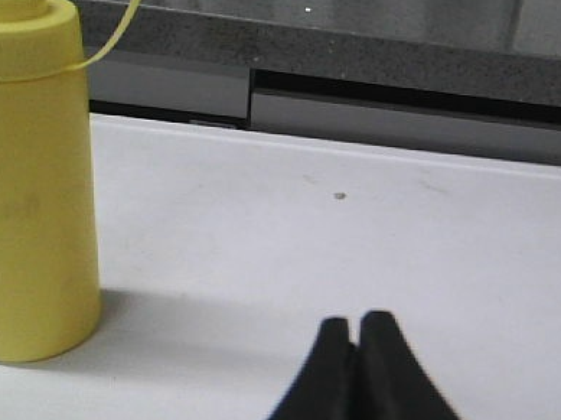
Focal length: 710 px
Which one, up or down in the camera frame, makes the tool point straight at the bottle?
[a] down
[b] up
b
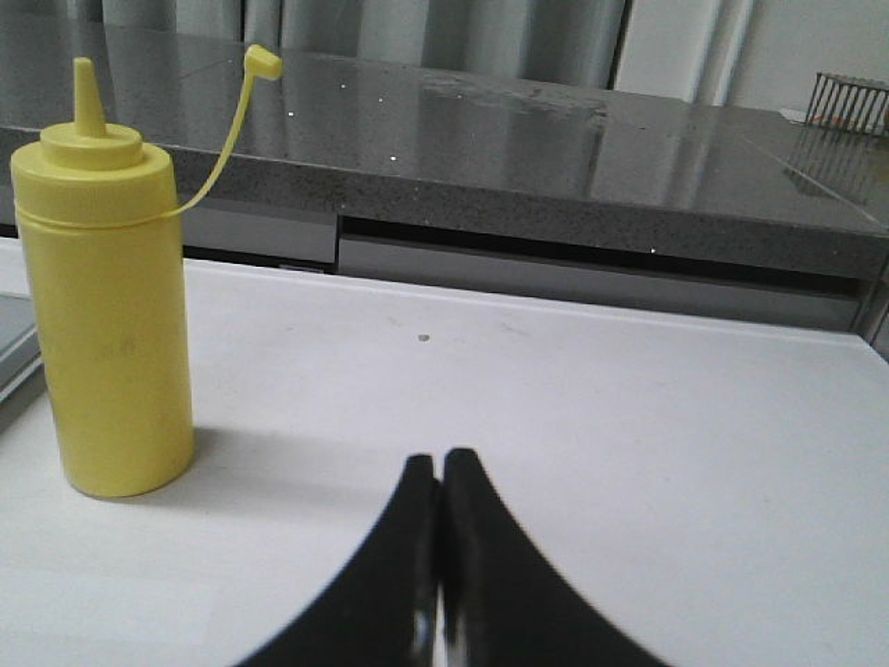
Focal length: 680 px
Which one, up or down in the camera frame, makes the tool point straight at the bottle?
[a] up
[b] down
a
